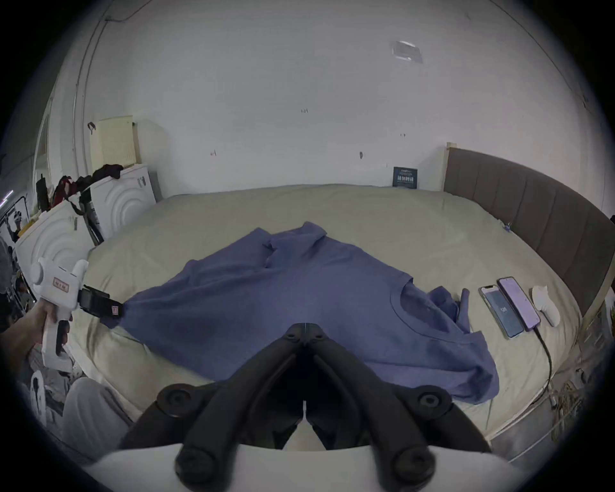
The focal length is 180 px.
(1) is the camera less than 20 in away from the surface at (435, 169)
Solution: Nope.
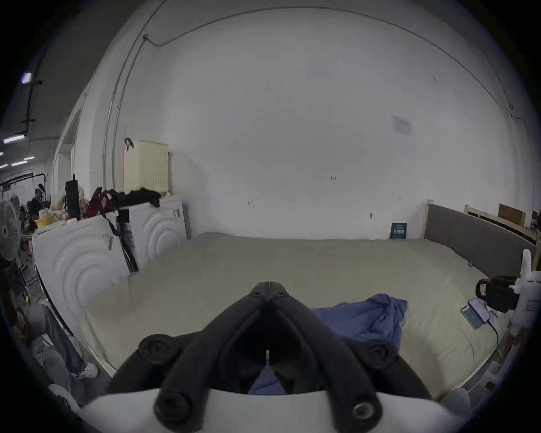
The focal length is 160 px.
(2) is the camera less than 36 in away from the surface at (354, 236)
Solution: Nope.
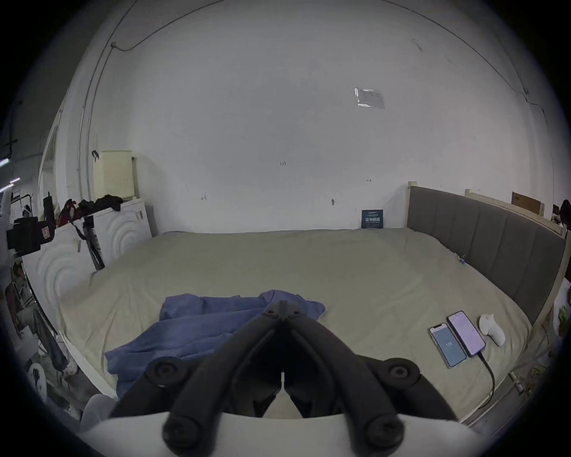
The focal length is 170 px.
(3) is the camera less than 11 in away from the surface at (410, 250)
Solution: Nope.
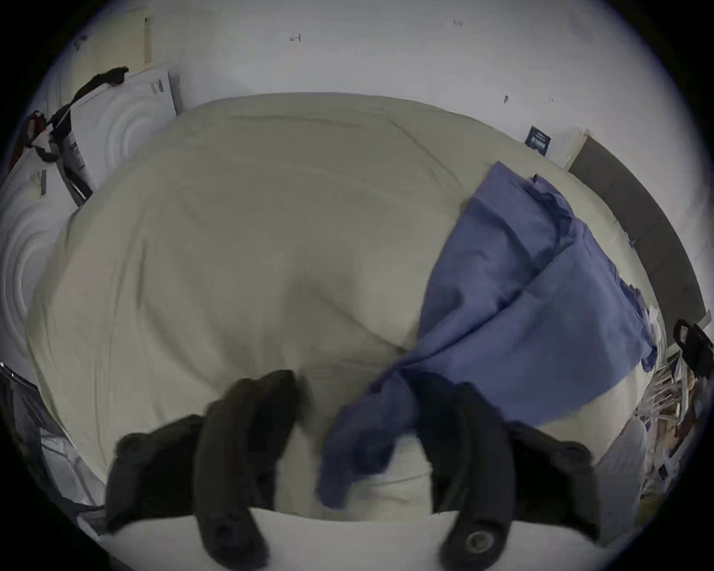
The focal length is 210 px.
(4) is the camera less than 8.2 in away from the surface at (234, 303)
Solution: Yep.
